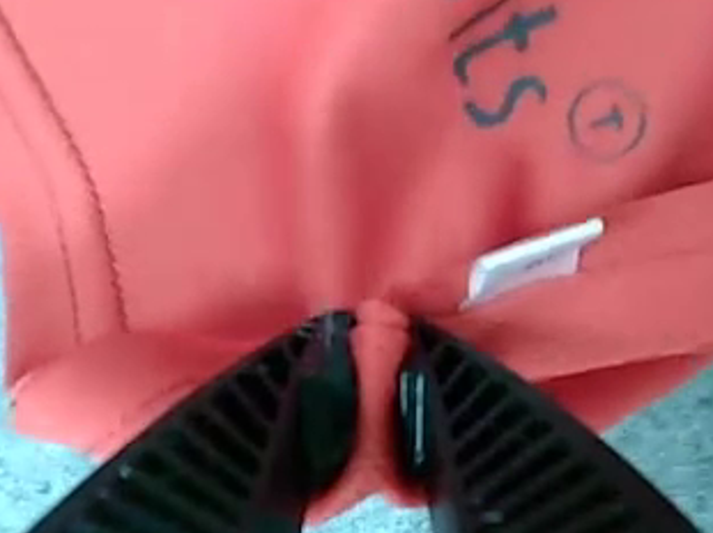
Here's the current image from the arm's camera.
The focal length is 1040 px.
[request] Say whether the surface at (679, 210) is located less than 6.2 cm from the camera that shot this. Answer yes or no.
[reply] No
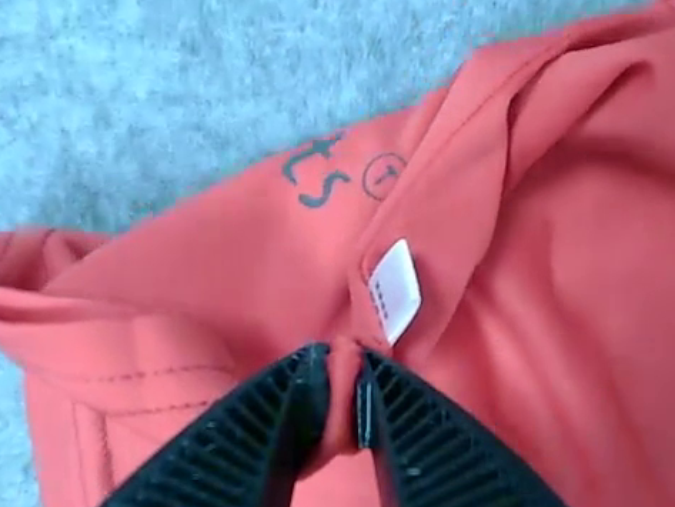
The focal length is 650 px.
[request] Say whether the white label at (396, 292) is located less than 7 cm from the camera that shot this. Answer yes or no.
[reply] No
